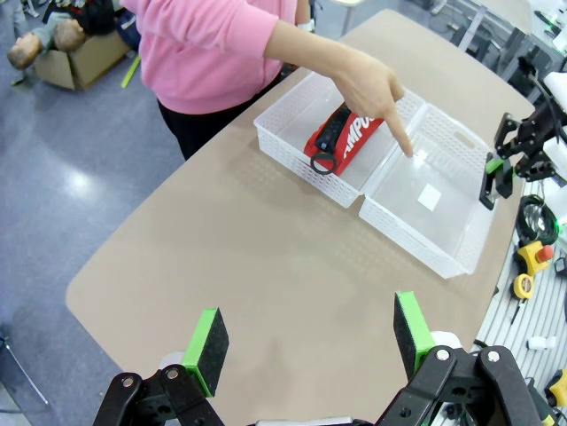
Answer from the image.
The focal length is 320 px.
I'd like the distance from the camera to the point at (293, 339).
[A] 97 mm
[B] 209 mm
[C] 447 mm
C
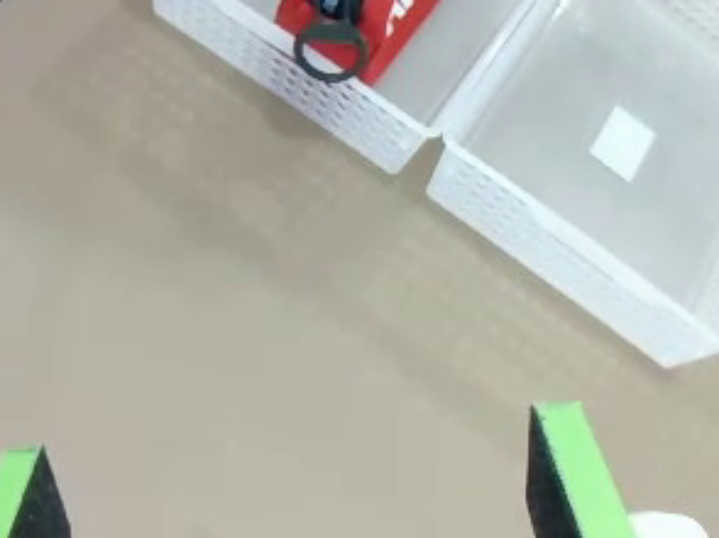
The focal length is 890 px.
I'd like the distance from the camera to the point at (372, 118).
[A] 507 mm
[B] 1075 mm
A
